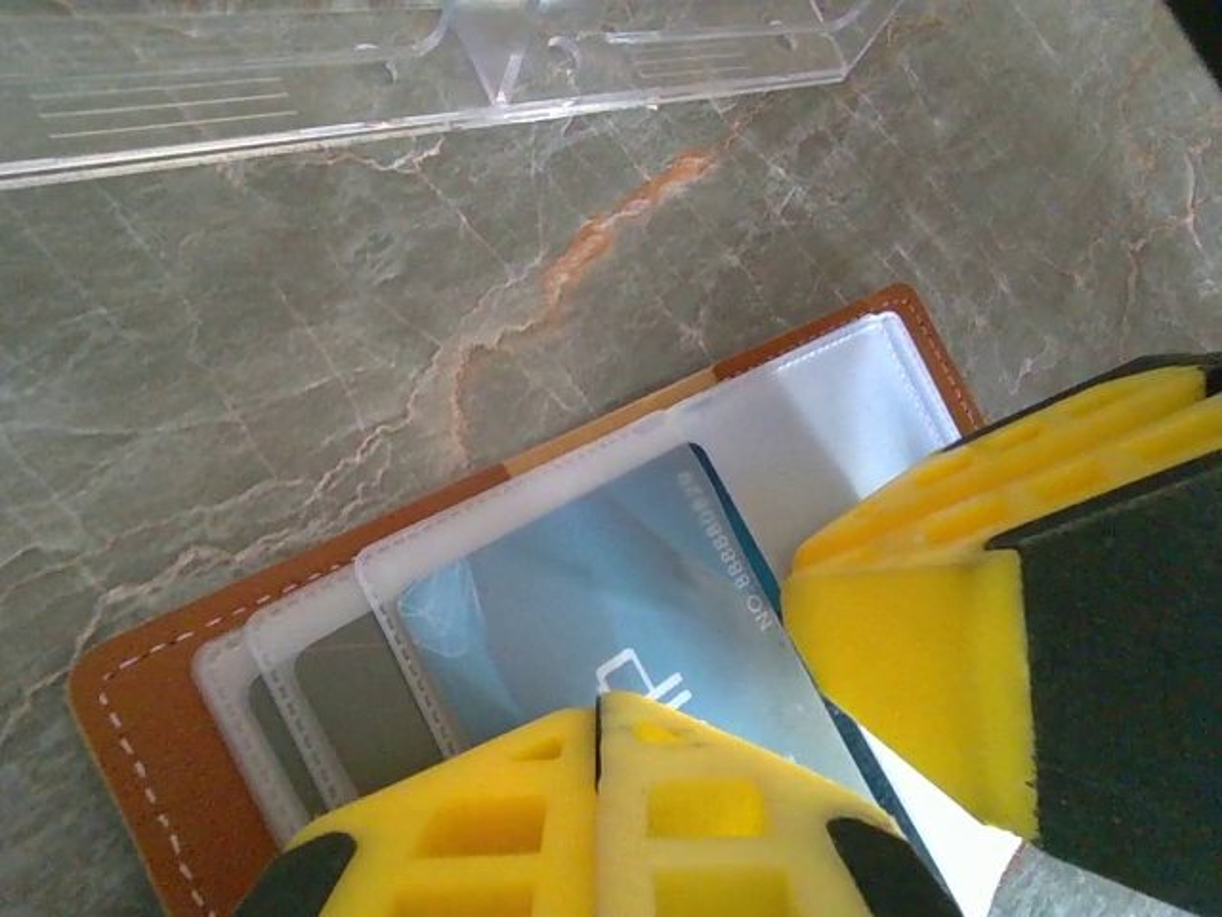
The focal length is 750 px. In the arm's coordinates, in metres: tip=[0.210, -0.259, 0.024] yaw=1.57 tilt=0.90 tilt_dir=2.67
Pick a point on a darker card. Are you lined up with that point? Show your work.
Darker card: pixel (363, 707)
Spot straight below the gripper: (559, 735)
Gap right in the picture ~ -0.028 m
Gap up in the picture ~ 0.004 m
Picture right, in the arm's axes = (cos(yaw), sin(yaw)) = (cos(1.57), sin(1.57)) = (0.001, 1.000)
Picture up, in the arm's axes = (-sin(yaw), cos(yaw)) = (-1.000, 0.001)
Move = gap right * picture right + gap up * picture up = -0.028 * (0.001, 1.000) + 0.004 * (-1.000, 0.001) = (-0.004, -0.028) m
Target = tip + move = (0.210, -0.259) + (-0.004, -0.028) = (0.206, -0.287) m
Distance to move = sqrt((-0.004)**2 + (-0.028)**2) = 0.028 m
Lined up (within 0.02 m)? 0.028 >= 0.02, so no
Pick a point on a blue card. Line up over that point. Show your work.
Blue card: pixel (611, 612)
Spot straight below the gripper: (559, 735)
Gap right in the picture ~ 0.004 m
Gap up in the picture ~ 0.017 m
Picture right, in the arm's axes = (cos(yaw), sin(yaw)) = (cos(1.57), sin(1.57)) = (0.001, 1.000)
Picture up, in the arm's axes = (-sin(yaw), cos(yaw)) = (-1.000, 0.001)
Move = gap right * picture right + gap up * picture up = 0.004 * (0.001, 1.000) + 0.017 * (-1.000, 0.001) = (-0.017, 0.004) m
Target = tip + move = (0.210, -0.259) + (-0.017, 0.004) = (0.193, -0.255) m
Distance to move = sqrt((-0.017)**2 + 0.004**2) = 0.017 m
Lined up before the move (within 0.02 m)? 0.017 < 0.02, so yes
